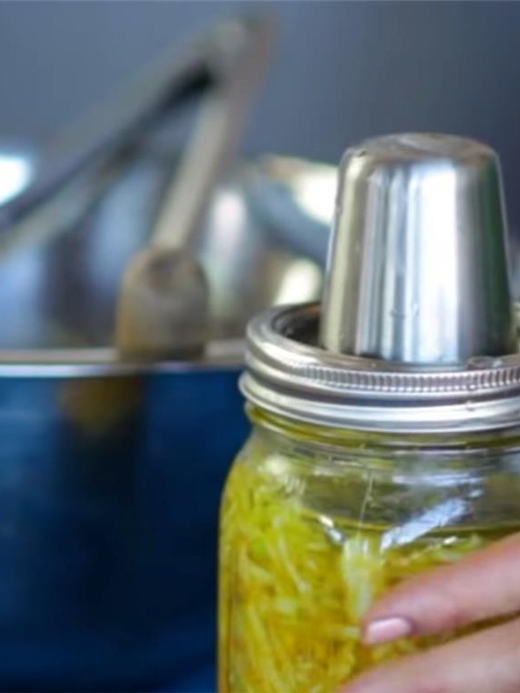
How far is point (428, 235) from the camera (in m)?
0.663
